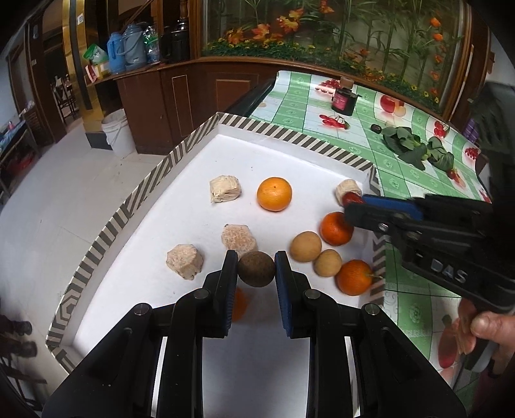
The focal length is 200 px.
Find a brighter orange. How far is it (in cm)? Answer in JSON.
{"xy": [274, 192], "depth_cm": 18.1}
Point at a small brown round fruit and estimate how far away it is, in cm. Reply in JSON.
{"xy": [306, 246], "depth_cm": 15.8}
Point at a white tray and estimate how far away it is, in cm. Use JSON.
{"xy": [254, 370], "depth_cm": 11.1}
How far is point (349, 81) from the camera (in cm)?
34.6
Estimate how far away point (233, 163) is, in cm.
23.9
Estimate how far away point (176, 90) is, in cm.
107.7
